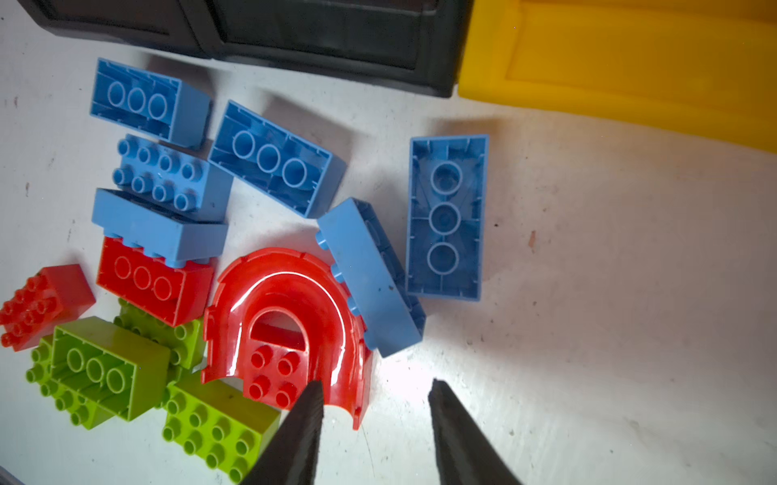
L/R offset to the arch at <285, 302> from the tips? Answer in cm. left: 4.4
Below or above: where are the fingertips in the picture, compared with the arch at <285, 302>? below
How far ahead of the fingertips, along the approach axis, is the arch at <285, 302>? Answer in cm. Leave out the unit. 5.3
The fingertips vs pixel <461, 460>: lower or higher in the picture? higher
